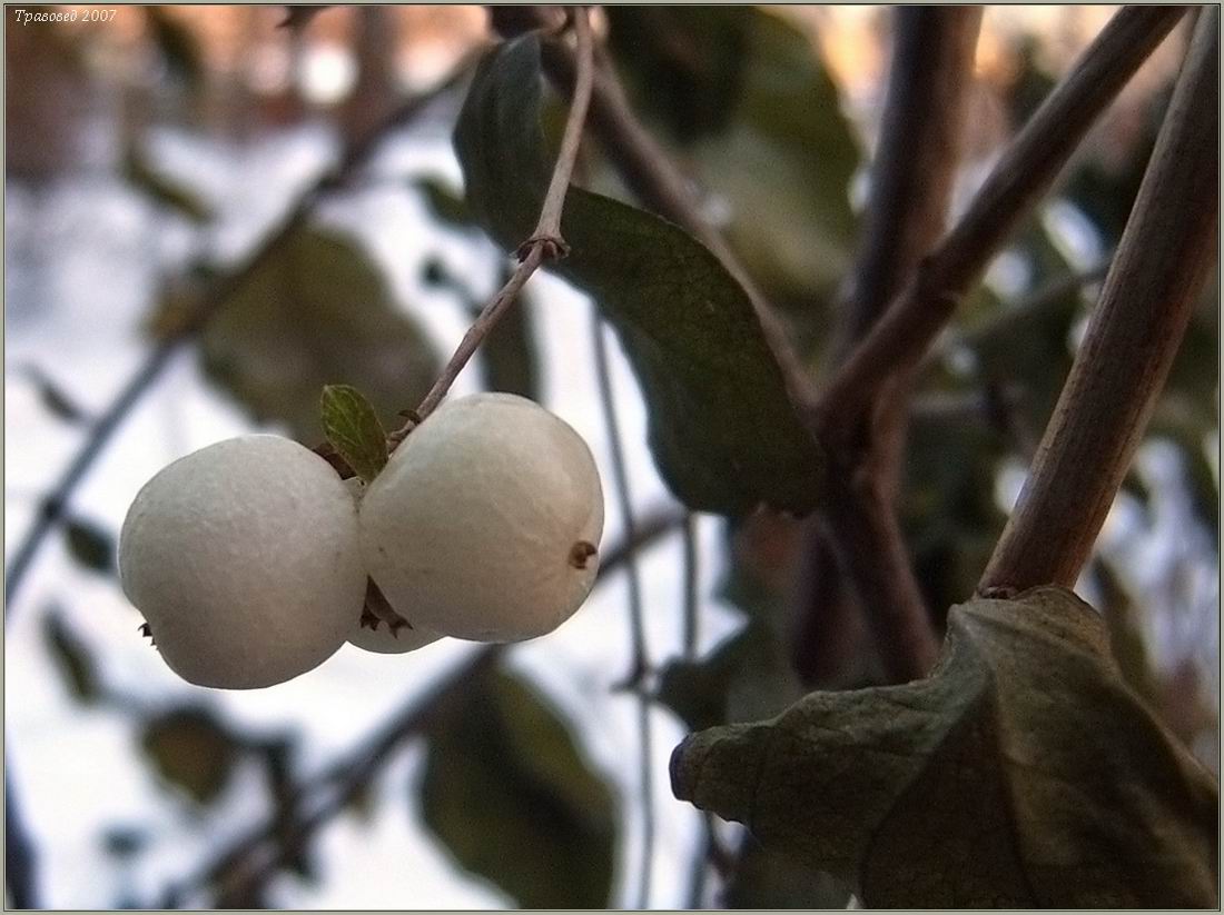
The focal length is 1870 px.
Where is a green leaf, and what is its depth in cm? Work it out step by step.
Position in the image: (647, 308)
Edge pixels: (474, 81), (805, 510)
Size in the image = √((805 − 474)² + (510 − 81)²) = 542 px
True size ≈ 3.1 cm
Depth = focal length × true size / size in the image = 1870 × 3.1 / 542 = 10.7 cm
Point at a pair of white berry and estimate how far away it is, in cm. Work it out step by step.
Position in the image: (321, 537)
Edge pixels: (126, 585), (600, 500)
Size in the image = √((600 − 126)² + (585 − 500)²) = 482 px
True size ≈ 2.2 cm
Depth = focal length × true size / size in the image = 1870 × 2.2 / 482 = 8.5 cm
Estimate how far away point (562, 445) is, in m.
0.087
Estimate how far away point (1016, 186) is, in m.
0.114
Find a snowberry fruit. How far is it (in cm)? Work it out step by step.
Position in the image: (244, 563)
Edge pixels: (244, 436), (244, 687)
Size in the image = 687 − 436 = 251 px
True size ≈ 1.2 cm
Depth = focal length × true size / size in the image = 1870 × 1.2 / 251 = 8.9 cm
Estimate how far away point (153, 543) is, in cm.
8.6
